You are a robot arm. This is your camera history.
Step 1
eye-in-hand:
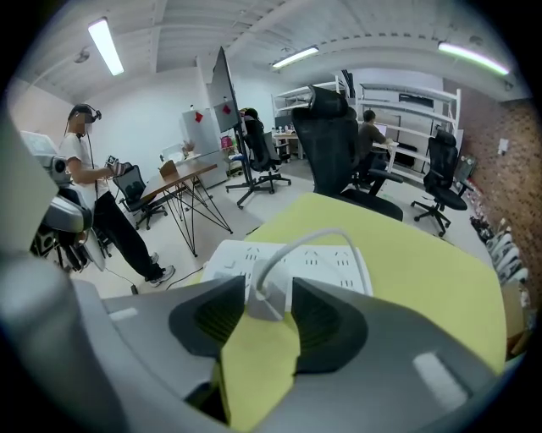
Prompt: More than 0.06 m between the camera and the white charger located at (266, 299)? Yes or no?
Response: yes

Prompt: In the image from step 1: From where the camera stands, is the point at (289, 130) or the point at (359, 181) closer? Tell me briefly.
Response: Closer: the point at (359, 181)

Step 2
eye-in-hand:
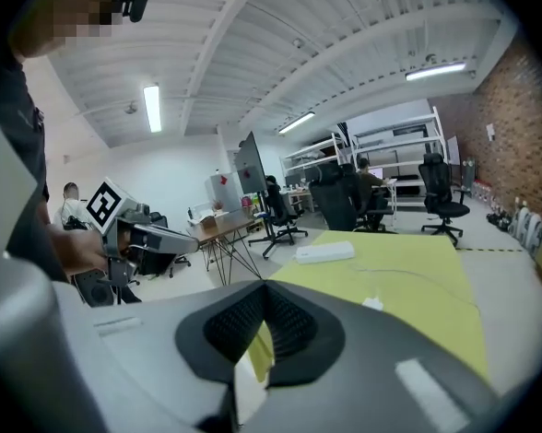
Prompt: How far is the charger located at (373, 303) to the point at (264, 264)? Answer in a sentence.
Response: The distance is about 1.74 m.

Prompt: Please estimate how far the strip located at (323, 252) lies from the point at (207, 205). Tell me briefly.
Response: Roughly 2.17 m in a straight line.

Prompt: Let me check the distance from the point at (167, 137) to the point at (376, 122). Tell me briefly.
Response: About 6.86 m, straight-line.

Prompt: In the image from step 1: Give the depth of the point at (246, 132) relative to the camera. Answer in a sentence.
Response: The point at (246, 132) sits about 1.46 m away.

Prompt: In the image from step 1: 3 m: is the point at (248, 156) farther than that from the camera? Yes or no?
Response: no

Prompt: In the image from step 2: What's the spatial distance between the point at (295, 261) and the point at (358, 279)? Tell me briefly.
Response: Around 0.25 m, point to point.

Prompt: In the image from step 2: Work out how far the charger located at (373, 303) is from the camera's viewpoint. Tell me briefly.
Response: Looks like 0.26 m.

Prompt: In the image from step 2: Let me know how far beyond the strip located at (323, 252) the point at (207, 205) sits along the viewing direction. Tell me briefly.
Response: Just about 1.72 m.

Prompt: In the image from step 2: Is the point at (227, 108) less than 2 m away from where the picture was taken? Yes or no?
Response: no

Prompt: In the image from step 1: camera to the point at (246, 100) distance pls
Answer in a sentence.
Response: It's roughly 2.52 m from the lens.

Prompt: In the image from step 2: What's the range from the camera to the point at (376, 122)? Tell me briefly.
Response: Depth: 3.91 m.

